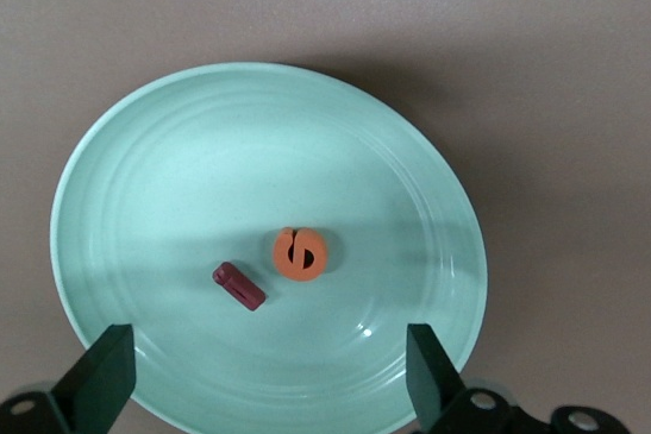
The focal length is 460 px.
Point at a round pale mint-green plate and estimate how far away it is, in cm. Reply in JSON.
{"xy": [219, 155], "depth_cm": 21.2}
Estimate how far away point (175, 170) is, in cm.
21.7
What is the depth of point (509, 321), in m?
0.222
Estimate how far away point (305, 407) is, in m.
0.236
